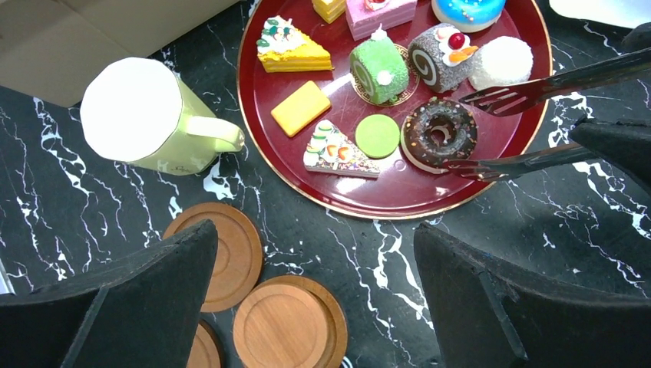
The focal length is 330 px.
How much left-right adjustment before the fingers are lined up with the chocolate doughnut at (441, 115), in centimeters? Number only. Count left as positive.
-11.3
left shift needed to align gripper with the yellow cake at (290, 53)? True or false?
True
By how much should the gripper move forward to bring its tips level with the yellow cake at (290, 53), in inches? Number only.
8.9
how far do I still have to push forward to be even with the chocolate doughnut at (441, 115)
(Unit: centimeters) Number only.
16.1
